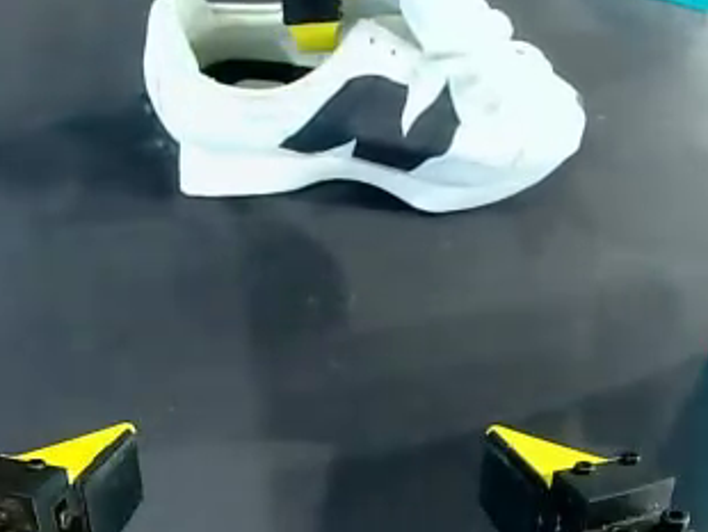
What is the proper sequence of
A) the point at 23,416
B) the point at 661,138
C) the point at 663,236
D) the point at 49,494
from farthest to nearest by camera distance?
the point at 661,138
the point at 663,236
the point at 23,416
the point at 49,494

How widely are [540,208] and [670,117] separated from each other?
0.703 ft

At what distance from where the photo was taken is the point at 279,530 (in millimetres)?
243

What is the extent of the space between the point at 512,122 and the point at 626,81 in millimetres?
221

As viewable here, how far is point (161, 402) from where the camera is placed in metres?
0.258

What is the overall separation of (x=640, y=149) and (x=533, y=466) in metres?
0.380

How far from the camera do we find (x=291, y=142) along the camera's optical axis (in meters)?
0.252

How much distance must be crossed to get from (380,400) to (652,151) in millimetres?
323

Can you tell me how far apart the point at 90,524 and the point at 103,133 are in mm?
308

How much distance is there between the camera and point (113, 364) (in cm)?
26.0

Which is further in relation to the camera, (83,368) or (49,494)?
(83,368)

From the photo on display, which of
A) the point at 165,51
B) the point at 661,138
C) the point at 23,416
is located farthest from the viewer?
the point at 661,138

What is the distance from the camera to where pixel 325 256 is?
0.298 m

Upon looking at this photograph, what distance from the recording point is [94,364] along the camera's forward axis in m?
0.259

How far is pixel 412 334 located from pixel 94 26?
1.202 feet

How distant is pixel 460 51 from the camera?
23.5 cm

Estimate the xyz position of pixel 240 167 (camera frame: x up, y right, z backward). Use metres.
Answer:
(0.059, -0.068, -0.280)

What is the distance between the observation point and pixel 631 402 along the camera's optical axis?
29.1 cm

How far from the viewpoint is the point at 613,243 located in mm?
328

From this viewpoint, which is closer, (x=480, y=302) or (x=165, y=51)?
(x=165, y=51)

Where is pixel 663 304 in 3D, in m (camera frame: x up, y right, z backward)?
(-0.030, 0.242, -0.318)

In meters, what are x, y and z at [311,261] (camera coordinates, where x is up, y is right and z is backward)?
(0.003, -0.026, -0.296)

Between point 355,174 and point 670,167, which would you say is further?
point 670,167
